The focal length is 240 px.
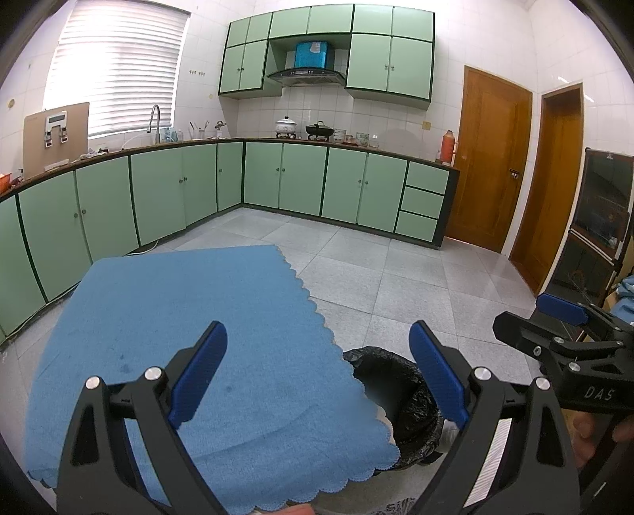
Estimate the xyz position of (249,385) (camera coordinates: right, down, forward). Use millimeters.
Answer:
(-92, 165, 280)

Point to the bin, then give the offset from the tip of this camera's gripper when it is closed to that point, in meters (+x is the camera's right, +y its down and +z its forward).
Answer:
(396, 400), offset (0.217, 0.360, 0.446)

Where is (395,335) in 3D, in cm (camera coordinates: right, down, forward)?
(36.9, 36.7, 110.9)

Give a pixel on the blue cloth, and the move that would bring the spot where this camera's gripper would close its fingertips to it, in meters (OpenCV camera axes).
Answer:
(178, 337), offset (-0.226, 0.089, 0.200)

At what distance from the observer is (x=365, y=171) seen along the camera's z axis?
2050 mm

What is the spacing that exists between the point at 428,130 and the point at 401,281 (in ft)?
5.74

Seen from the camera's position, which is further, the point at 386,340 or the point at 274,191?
the point at 274,191

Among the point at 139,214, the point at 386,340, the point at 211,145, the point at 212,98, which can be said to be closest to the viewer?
the point at 386,340

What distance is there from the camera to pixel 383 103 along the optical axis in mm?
2178

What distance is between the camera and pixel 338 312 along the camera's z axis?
123.0cm

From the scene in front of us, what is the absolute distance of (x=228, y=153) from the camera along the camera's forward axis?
2130 millimetres

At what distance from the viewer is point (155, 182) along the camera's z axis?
4.707 ft

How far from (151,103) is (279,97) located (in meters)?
1.56

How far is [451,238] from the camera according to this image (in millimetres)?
2523

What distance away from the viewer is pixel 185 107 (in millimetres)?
1908

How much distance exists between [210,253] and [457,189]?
2.61 meters

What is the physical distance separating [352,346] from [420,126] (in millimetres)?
2331

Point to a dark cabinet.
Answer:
(602,222)

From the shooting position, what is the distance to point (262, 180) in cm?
242.6

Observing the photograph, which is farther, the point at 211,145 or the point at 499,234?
the point at 499,234
